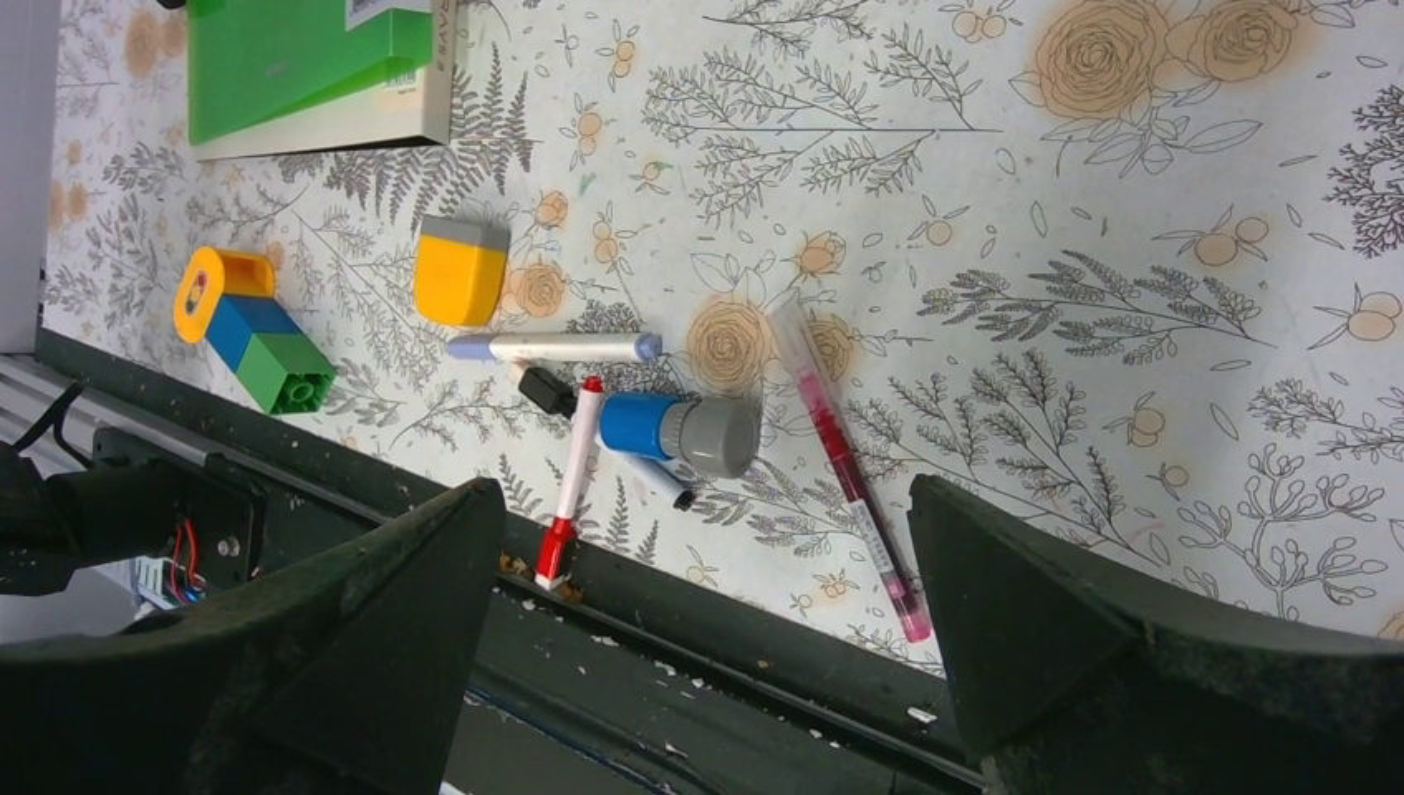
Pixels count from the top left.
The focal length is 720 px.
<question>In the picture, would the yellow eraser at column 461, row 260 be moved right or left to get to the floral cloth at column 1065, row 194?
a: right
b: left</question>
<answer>a</answer>
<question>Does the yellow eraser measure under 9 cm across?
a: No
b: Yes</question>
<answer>b</answer>
